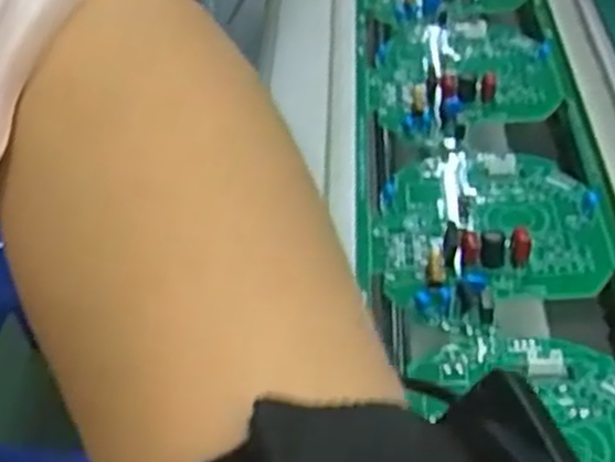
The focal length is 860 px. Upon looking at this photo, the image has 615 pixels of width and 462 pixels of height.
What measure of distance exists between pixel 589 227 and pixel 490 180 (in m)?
0.045

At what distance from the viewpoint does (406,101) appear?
40.4 centimetres

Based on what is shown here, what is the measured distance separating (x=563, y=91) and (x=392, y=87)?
7.6 centimetres

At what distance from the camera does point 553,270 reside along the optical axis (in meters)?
0.312

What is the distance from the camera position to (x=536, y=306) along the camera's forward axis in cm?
30.3

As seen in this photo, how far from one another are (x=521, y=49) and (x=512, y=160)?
93 millimetres

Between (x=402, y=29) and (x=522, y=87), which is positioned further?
(x=402, y=29)

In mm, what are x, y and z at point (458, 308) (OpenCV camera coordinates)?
(52, 27, 299)

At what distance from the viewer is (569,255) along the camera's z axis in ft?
1.037

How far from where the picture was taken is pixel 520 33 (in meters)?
0.432

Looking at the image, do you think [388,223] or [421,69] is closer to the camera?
[388,223]

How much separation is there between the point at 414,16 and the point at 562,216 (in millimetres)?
171

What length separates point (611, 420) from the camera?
264mm

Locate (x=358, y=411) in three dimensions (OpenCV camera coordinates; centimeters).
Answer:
(0.8, 2.8, 13.5)

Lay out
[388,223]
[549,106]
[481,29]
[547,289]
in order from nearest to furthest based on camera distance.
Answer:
[547,289] → [388,223] → [549,106] → [481,29]

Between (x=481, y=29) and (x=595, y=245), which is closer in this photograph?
(x=595, y=245)

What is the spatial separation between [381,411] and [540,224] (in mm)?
211

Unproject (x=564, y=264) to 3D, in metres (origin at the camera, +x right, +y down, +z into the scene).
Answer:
(0.092, 0.012, 0.313)

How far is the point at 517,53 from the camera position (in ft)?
1.392

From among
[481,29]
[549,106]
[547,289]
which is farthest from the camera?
[481,29]

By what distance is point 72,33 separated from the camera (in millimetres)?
190

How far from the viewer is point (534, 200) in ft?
1.129
